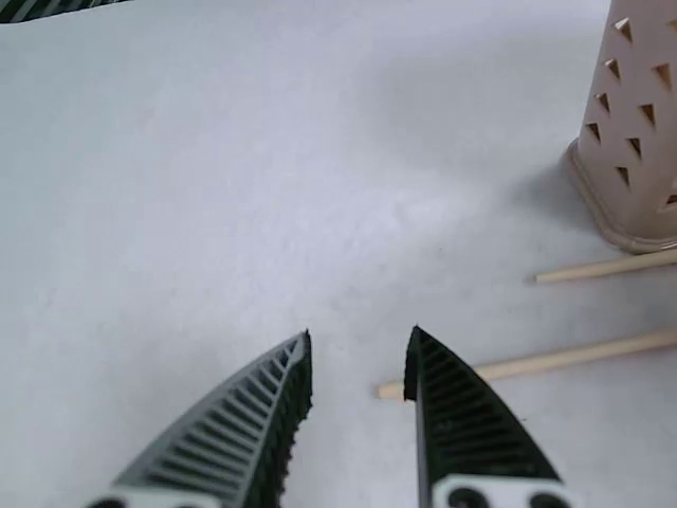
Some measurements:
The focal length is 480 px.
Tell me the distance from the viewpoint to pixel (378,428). Approx. 17.2 centimeters.
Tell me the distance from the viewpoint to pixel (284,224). Approx. 21.9 centimeters.
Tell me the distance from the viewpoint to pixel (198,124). Approx. 26.1 centimeters.
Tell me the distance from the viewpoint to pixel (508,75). Approx. 23.8 centimeters.
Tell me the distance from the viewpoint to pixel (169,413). Approx. 18.7 centimeters.
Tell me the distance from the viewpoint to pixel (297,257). Approx. 20.9 centimeters.
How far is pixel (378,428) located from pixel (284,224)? Approx. 9.6 centimeters.
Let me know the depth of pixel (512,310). Approx. 18.3 centimeters.
